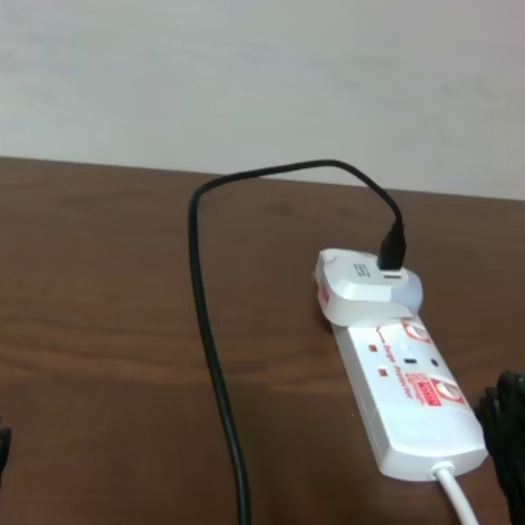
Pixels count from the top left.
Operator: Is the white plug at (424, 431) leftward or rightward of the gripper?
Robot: Going by the photo, right.
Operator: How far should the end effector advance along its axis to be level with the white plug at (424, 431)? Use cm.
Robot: That'd be 13.2 centimeters.
